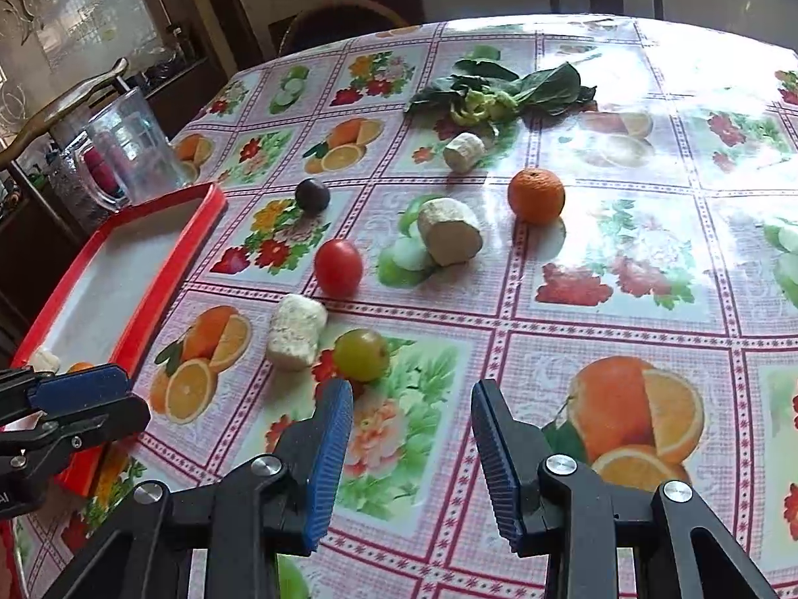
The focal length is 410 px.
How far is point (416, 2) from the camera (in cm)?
136.1
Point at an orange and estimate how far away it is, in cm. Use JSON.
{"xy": [533, 194], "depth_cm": 22.6}
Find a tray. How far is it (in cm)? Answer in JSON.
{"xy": [105, 308], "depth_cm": 31.5}
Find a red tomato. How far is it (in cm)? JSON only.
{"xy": [339, 263], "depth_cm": 22.6}
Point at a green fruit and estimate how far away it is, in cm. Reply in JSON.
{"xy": [361, 352], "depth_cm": 18.6}
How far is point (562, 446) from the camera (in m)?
0.15
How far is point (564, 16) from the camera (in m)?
0.40
